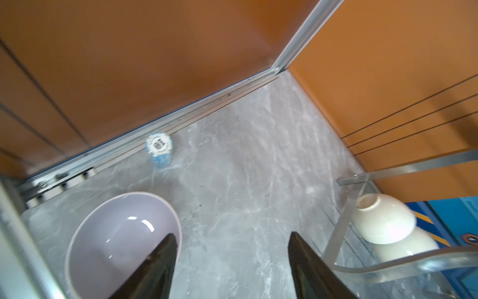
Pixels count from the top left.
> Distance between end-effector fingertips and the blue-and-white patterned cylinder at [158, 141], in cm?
21.7
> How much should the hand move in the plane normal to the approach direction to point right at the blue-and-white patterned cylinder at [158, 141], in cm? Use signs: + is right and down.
-12.0, 2.5
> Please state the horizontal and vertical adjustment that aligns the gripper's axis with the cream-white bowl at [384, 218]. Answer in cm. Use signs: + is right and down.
31.5, 19.5
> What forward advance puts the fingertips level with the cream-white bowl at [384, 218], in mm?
186
